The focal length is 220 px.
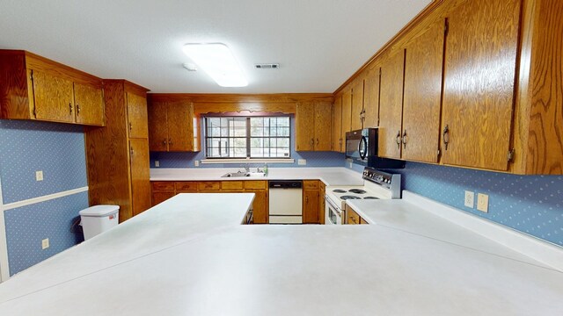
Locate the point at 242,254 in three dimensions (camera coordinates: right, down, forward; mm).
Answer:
(-188, 468, 1053)

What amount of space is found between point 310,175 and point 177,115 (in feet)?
8.24

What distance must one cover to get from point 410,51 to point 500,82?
0.80m

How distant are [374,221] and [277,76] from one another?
2015mm

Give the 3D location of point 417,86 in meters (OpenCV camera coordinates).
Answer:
(0.93, -0.49, 1.50)

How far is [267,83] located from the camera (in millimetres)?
3051

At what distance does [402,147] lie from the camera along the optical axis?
1.68 meters

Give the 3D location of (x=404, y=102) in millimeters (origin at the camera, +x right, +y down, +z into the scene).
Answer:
(927, -422, 1653)

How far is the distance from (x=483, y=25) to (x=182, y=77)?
2.81m

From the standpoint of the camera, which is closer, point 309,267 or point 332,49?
point 309,267

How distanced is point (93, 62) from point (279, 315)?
294 cm

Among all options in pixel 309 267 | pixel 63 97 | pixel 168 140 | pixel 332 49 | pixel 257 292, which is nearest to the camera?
pixel 257 292

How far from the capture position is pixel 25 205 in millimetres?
2324

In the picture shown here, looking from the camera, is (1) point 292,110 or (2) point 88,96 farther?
(1) point 292,110

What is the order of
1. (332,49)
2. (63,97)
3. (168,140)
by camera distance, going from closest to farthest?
(332,49), (63,97), (168,140)

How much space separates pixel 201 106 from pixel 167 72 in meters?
1.20

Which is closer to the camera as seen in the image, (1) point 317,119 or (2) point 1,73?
(2) point 1,73

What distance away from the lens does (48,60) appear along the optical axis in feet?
7.24

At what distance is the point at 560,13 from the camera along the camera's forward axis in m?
0.80

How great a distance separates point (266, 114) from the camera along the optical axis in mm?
4023

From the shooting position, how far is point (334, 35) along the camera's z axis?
171 cm

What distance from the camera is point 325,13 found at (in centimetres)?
142

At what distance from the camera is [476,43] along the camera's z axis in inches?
41.6
